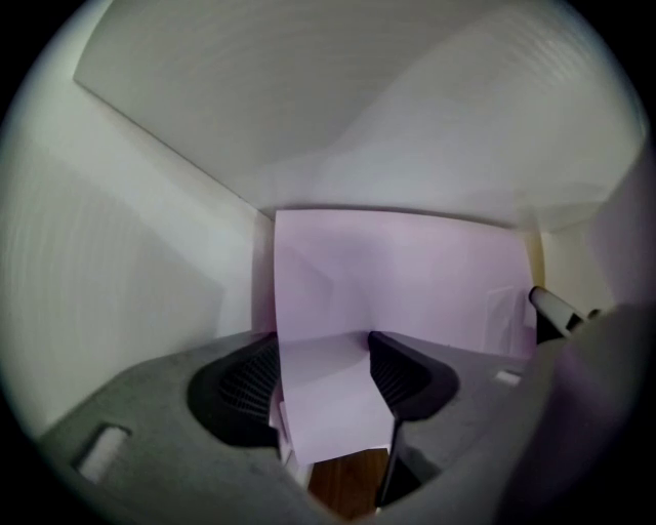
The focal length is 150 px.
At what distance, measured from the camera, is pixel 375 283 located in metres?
0.105

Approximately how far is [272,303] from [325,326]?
51mm

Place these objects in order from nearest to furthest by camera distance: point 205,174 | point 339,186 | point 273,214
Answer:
point 205,174 < point 339,186 < point 273,214

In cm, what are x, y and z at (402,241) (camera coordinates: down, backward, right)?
(-1.3, -10.6, 5.4)

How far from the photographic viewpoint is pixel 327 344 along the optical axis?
100 millimetres

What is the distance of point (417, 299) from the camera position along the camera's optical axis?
4.18 inches

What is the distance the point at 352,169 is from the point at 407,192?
0.147 feet

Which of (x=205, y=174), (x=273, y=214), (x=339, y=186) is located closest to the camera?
(x=205, y=174)

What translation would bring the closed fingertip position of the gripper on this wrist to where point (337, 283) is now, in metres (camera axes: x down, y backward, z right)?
(-0.037, 0.007, -0.002)

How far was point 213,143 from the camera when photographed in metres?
0.045

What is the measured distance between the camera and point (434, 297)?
10.6 centimetres

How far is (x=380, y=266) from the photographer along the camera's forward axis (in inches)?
4.11

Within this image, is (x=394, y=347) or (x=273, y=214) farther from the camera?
(x=273, y=214)

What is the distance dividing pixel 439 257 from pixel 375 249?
5.5cm

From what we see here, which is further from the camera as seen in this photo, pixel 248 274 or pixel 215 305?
pixel 248 274

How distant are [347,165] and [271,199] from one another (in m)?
0.056

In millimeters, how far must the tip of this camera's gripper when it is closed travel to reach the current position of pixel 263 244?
88

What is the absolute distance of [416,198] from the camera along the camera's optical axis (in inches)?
3.88

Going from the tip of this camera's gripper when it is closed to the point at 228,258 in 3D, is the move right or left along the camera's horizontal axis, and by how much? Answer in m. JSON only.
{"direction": "left", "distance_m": 0.065}

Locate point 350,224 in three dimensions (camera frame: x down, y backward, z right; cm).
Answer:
(-2.4, -10.3, 1.5)

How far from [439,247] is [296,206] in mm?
113

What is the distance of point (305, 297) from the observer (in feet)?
0.331

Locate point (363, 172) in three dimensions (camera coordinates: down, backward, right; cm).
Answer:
(-4.6, -7.5, 1.9)

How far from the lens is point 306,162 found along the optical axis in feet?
0.217

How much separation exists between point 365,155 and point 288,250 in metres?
0.071

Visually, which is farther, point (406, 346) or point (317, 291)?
point (317, 291)
